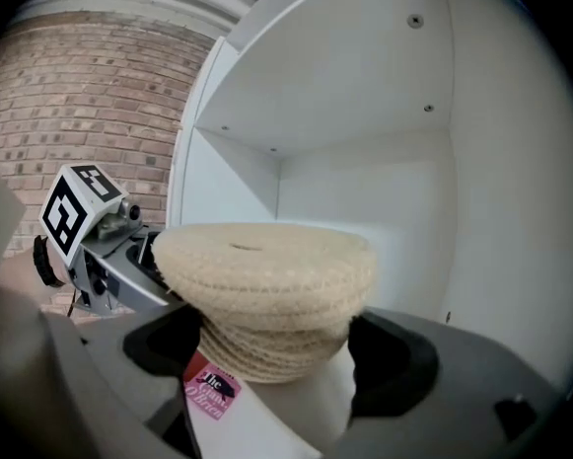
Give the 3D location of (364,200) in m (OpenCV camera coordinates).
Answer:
(0.144, -0.053, 0.259)

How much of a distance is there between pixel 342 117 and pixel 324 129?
0.046m

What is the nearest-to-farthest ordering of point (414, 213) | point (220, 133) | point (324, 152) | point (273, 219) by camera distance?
point (414, 213) → point (220, 133) → point (324, 152) → point (273, 219)

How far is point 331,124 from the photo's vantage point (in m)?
0.230

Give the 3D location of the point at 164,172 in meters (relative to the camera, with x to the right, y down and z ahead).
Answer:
(-0.510, -0.247, 0.494)

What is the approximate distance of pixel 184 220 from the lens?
0.247 metres

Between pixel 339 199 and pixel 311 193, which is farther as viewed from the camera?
pixel 311 193

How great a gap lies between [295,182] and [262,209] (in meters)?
0.109

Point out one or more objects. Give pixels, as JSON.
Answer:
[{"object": "holder", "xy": [267, 278]}]

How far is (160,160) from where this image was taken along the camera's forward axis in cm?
47.3

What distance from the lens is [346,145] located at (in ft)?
0.911

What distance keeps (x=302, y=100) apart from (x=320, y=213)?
21.6 cm

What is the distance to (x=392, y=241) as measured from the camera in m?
0.226

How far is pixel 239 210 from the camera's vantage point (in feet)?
1.085

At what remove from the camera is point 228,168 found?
0.300 meters

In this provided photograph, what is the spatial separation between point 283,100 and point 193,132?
0.610 feet

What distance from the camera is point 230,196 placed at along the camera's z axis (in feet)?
1.020

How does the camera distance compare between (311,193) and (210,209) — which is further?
(311,193)
